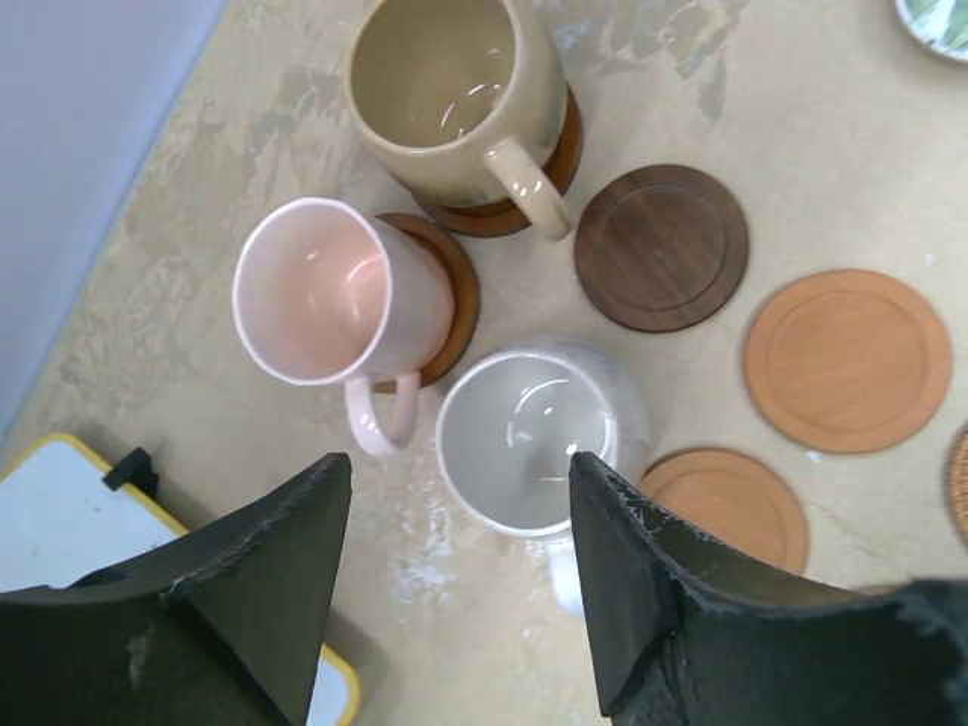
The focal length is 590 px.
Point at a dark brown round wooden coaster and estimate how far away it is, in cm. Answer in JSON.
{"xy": [663, 241], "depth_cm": 31.1}
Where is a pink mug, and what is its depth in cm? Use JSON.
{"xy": [341, 301], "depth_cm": 35.1}
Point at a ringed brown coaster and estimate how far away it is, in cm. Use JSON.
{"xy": [849, 348], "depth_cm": 28.4}
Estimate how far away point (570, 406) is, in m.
0.324
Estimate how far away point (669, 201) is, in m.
0.311
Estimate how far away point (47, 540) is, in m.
0.383
